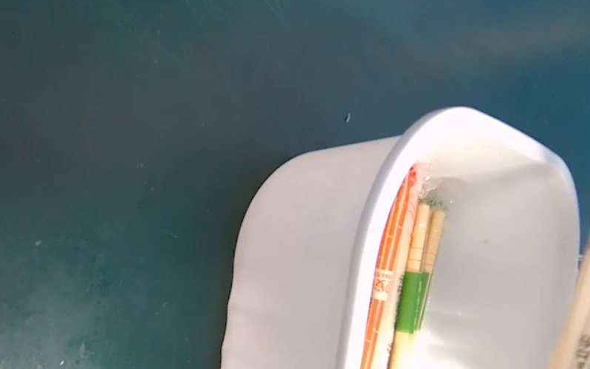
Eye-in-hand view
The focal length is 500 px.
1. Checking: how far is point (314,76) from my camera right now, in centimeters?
around 20.8 centimeters
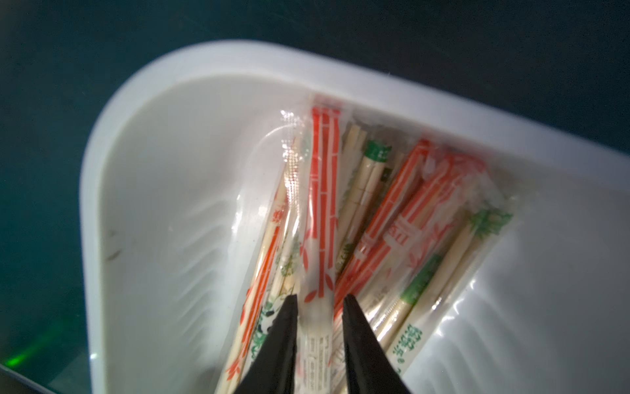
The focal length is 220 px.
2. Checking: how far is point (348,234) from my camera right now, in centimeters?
around 9.4 centimeters
